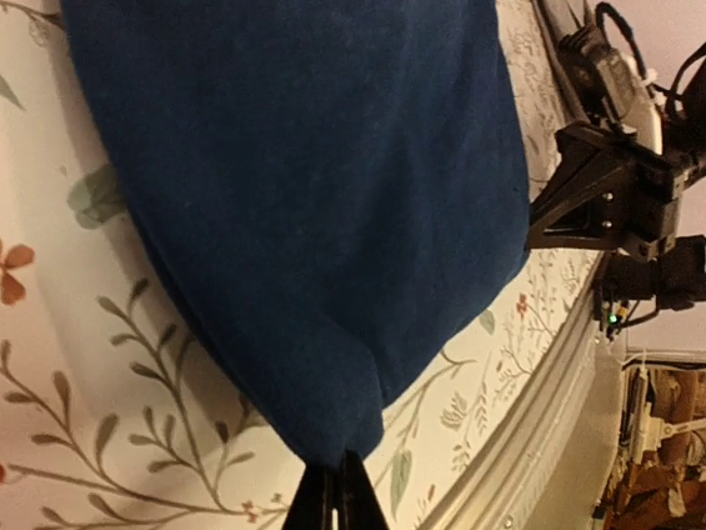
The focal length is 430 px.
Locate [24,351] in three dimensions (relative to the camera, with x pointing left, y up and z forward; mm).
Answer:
(70, -19, 71)

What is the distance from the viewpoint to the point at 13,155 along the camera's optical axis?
69 mm

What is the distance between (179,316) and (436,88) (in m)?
0.151

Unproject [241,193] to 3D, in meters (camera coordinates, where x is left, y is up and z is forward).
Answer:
(0.031, 0.020, 0.113)

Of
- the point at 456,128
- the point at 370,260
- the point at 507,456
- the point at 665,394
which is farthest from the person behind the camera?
the point at 665,394

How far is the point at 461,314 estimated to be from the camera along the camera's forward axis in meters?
0.189

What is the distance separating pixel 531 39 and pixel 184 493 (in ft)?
1.342

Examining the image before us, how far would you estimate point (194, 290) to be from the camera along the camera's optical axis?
98 millimetres

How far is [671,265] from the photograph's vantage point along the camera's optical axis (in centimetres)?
43.1

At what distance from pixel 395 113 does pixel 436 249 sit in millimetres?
58

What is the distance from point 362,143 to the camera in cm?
14.4

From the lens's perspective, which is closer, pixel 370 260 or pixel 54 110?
pixel 54 110

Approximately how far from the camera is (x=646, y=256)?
23.3 cm

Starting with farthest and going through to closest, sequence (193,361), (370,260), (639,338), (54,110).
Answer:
(639,338) → (370,260) → (193,361) → (54,110)

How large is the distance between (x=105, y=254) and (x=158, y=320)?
0.82 inches

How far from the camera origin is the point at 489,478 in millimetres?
236

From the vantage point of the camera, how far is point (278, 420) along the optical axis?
0.104 m

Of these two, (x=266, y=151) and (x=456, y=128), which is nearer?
(x=266, y=151)

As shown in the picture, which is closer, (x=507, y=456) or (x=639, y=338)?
(x=507, y=456)

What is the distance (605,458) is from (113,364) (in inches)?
32.01

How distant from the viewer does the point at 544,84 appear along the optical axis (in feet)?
1.108

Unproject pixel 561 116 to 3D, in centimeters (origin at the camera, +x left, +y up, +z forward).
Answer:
(-21.0, 14.6, 37.5)

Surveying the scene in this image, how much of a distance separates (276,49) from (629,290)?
53.2cm
